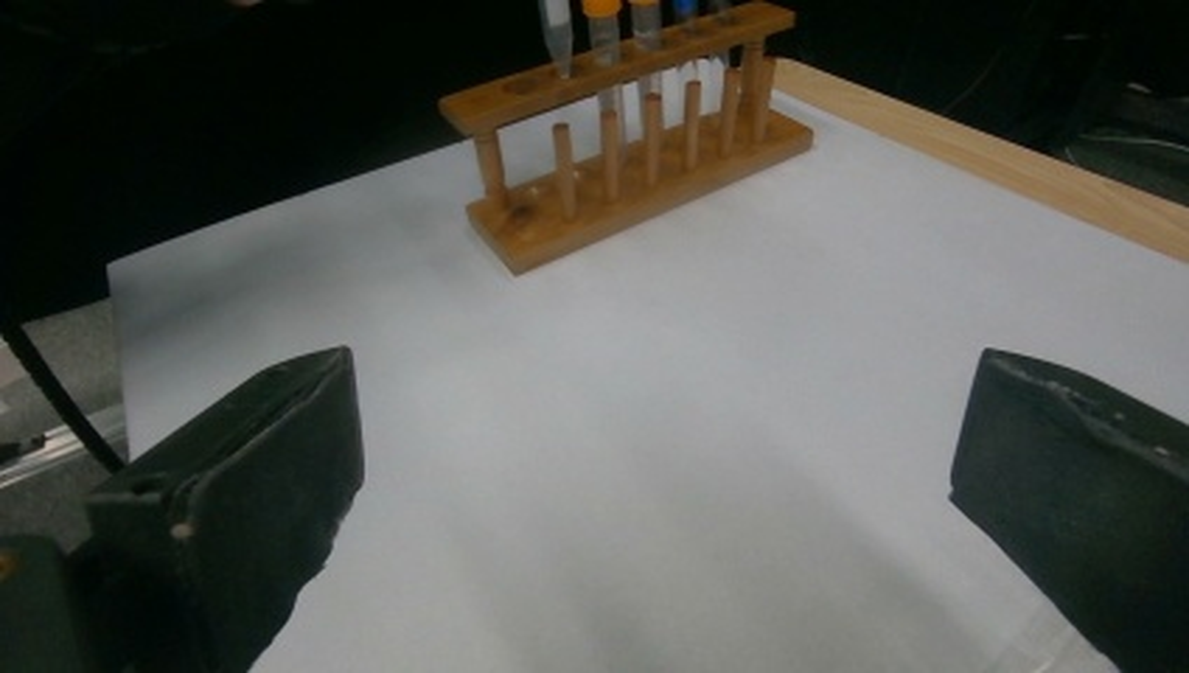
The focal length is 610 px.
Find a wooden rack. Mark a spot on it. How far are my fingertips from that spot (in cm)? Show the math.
Where the fingertips would meet: pixel (641, 371), depth ≈ 11.2 cm
Wooden rack: pixel (542, 217), depth ≈ 37.1 cm
Forward = object depth − fingertip depth = 37.1 − 11.2 = 25.9 cm
Right of the fingertips ≈ -4.0 cm
Down from the fingertips ≈ -7.9 cm
Distance = √(forward² + right² + down²) = √(25.9² + (-4.0)² + (-7.9)²) = 27.4 cm
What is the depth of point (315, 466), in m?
0.076
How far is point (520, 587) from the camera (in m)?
0.225
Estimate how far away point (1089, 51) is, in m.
1.271
